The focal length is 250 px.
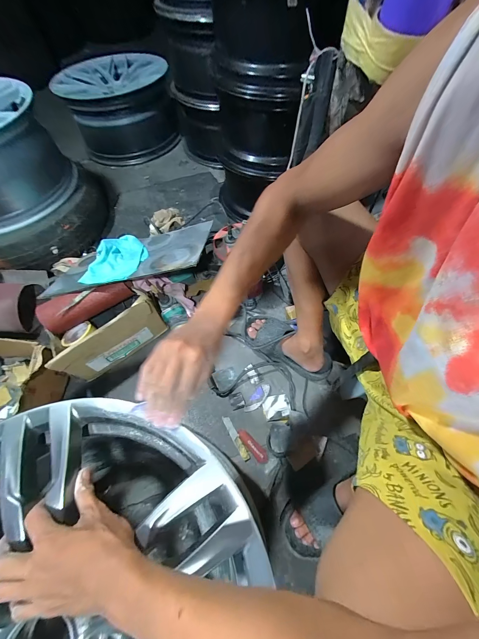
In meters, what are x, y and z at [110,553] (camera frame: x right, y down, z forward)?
(-0.124, 0.224, 0.243)

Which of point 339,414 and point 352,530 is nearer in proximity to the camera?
point 352,530

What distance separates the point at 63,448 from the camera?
33.1cm

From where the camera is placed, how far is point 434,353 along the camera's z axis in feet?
0.710

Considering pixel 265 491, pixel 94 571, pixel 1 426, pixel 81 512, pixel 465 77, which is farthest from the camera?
pixel 265 491

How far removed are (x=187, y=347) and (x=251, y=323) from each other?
468 millimetres

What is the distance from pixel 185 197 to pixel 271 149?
508mm

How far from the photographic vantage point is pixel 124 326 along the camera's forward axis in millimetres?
666

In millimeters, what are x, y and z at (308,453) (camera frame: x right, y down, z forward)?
(167, 324, 615)

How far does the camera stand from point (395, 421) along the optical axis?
15.33 inches

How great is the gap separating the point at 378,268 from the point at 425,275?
0.054 m

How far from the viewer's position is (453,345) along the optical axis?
0.649 feet

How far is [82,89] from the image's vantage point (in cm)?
118.8

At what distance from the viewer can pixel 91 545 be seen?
0.249m

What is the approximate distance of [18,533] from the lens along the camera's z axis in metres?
0.288

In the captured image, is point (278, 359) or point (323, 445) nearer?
point (323, 445)

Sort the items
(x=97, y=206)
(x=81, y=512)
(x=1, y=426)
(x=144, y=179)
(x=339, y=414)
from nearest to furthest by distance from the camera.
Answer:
(x=81, y=512), (x=1, y=426), (x=339, y=414), (x=97, y=206), (x=144, y=179)

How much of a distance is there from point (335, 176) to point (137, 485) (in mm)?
754

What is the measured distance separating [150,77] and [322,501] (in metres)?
1.834

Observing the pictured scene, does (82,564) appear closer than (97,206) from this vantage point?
Yes

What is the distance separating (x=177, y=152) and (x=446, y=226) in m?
1.392

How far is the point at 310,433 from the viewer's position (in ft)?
2.136

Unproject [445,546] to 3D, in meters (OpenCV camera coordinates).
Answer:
(0.183, 0.202, 0.226)
